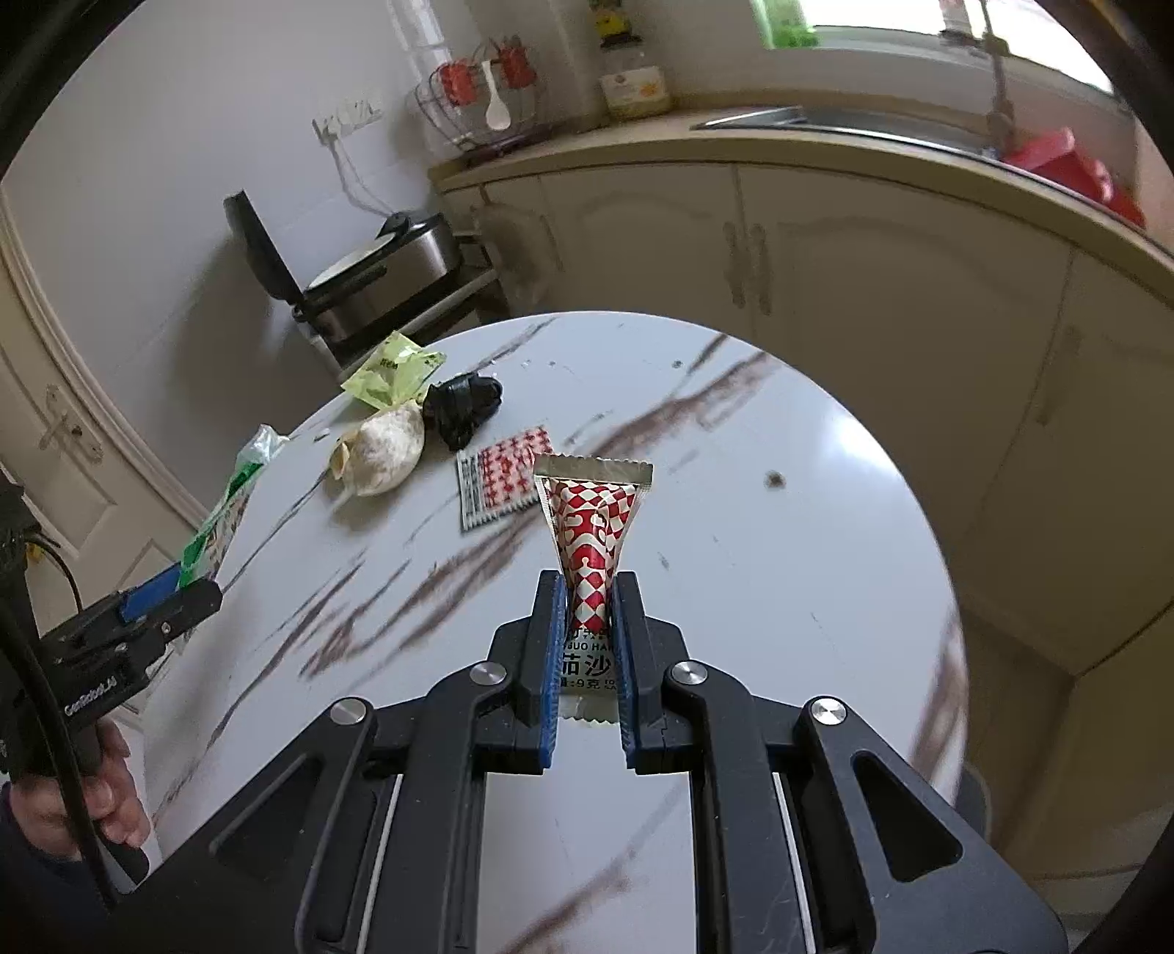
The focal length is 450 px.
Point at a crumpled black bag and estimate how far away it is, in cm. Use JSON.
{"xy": [462, 408], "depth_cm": 28.7}
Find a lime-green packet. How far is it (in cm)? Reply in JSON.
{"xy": [392, 369], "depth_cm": 37.6}
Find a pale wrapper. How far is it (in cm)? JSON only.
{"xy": [381, 448], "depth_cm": 27.2}
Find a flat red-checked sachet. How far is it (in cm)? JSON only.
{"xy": [506, 478], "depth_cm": 25.7}
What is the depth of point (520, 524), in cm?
23.4
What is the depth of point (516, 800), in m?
0.14
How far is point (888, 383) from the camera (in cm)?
50.0
